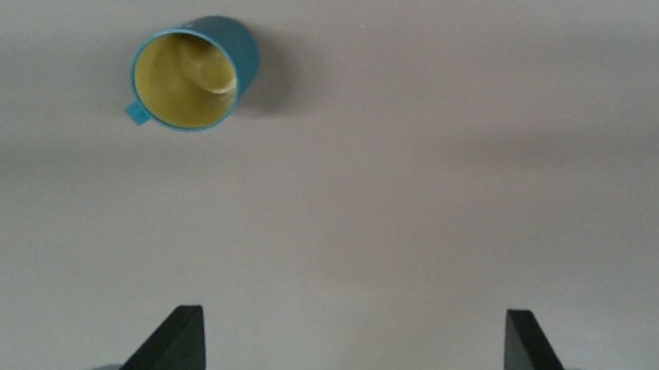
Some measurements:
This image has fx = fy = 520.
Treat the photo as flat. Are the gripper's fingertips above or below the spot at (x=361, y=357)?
above

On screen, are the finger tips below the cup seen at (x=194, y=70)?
yes

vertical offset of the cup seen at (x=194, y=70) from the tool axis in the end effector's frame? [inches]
3.2 up

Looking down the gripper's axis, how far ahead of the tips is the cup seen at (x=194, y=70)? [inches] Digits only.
13.3

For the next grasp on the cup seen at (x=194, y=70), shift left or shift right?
left

